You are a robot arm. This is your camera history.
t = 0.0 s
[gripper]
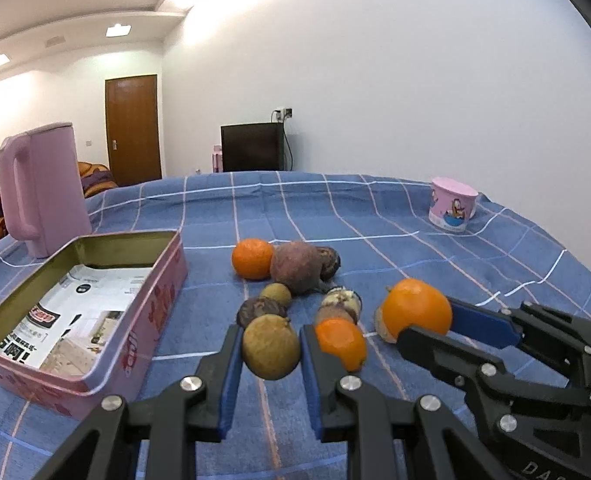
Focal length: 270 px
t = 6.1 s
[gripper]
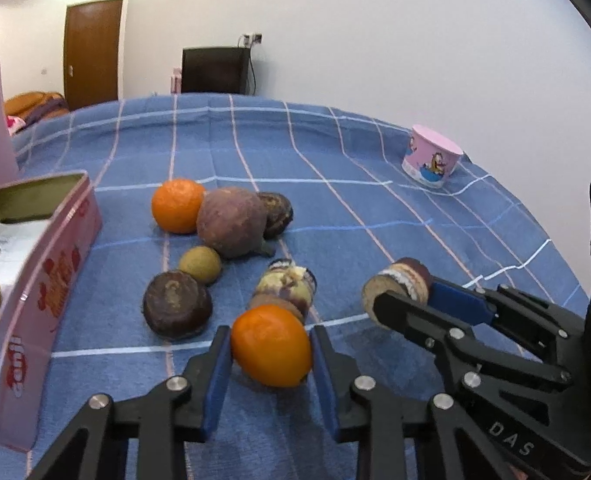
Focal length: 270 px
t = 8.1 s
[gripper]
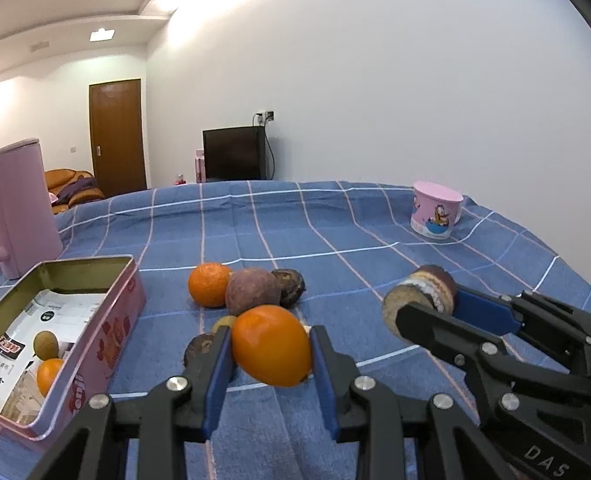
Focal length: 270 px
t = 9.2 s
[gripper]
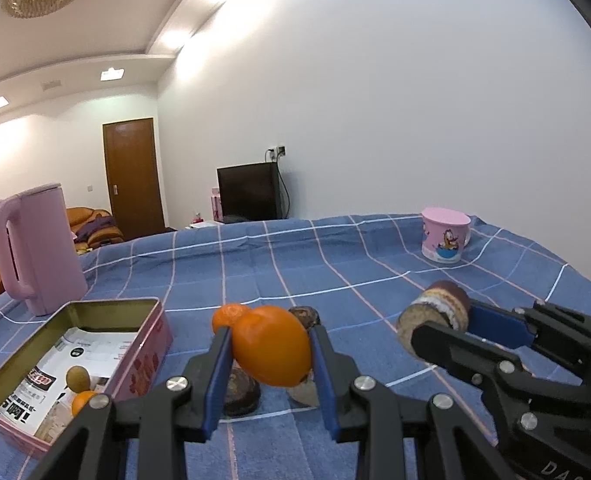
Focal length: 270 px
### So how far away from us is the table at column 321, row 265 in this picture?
453 mm

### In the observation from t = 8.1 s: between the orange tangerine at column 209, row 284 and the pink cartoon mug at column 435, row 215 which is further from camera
the pink cartoon mug

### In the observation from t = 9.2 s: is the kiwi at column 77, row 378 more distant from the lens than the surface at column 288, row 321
yes

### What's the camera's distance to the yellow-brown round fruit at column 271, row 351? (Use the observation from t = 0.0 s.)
97 mm

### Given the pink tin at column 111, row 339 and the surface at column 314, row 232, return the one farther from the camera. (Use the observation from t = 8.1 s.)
the surface at column 314, row 232

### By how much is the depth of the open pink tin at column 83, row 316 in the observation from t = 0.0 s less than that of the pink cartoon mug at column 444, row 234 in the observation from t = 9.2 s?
249 mm

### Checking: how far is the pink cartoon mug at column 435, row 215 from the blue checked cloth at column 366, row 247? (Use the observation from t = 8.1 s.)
167 mm

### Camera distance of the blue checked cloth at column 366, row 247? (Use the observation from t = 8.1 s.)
378 mm

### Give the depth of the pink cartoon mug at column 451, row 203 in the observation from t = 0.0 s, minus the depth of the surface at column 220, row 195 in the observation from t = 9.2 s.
-1801 mm

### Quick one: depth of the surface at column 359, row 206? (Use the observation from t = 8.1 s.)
498 mm

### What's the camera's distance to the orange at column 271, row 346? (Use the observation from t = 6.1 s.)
101 mm

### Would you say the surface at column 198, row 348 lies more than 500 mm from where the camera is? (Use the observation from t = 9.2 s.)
no

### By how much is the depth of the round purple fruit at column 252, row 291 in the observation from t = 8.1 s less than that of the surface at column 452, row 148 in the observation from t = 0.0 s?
796 mm

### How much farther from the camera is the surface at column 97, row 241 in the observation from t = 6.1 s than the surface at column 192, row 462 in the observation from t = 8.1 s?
68 mm

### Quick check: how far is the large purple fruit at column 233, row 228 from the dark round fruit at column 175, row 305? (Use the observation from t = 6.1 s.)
57 mm

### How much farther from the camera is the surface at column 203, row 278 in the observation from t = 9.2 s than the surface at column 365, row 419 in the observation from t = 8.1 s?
351 mm

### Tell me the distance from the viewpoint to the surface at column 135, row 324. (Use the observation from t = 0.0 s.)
141 mm

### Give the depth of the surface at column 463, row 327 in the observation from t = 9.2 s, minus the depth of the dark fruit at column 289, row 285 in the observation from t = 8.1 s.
-135 mm

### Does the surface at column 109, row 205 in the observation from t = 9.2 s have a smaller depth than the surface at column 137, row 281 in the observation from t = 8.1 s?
no

